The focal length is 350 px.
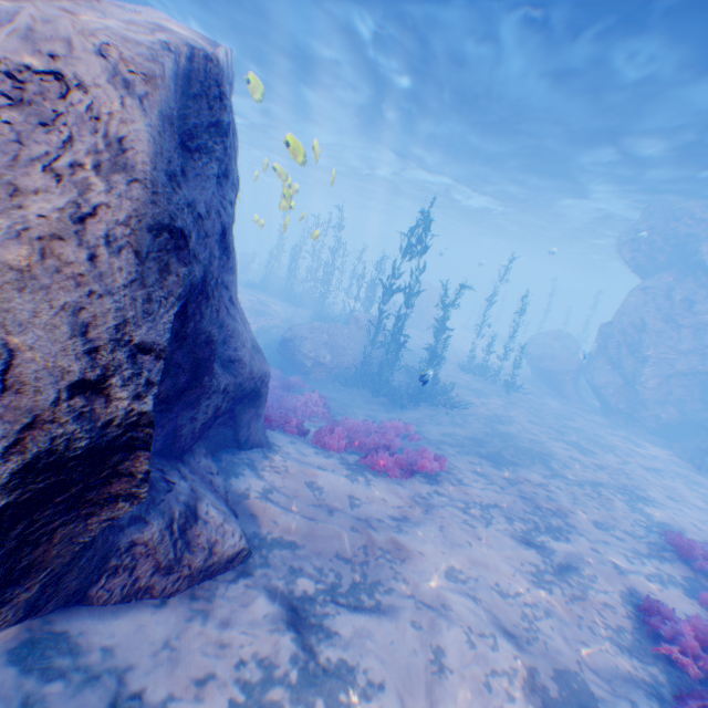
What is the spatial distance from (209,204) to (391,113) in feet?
64.1

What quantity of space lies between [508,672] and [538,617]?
4.32 ft

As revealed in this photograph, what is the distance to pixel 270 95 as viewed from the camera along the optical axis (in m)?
22.0

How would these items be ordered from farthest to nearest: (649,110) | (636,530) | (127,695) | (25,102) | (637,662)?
(649,110) > (636,530) > (637,662) > (127,695) > (25,102)

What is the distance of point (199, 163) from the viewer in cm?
416

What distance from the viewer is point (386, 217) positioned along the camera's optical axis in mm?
57719

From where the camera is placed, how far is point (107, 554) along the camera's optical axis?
11.5 feet

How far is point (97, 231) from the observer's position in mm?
2447

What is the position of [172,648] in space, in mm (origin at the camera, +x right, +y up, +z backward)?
(-1811, -2934, -3523)

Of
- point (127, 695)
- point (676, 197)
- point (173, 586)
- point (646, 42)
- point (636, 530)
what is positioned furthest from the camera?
point (676, 197)

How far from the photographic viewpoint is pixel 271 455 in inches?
297

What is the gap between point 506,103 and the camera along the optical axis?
1545 centimetres

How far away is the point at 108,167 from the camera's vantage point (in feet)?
8.45

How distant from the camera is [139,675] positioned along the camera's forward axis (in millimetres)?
3189

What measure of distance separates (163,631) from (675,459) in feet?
69.1

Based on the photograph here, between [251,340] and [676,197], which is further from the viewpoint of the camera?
[676,197]

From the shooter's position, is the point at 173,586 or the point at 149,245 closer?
the point at 149,245

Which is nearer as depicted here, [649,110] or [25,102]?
[25,102]

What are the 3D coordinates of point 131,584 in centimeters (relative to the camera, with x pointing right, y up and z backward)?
(-230, -238, -365)

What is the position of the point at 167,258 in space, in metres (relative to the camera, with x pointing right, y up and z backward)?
(-1.61, 0.83, -3.06)

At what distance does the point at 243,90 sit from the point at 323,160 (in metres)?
12.4

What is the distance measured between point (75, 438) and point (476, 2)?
48.9ft

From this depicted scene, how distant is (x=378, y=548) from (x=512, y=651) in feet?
7.45
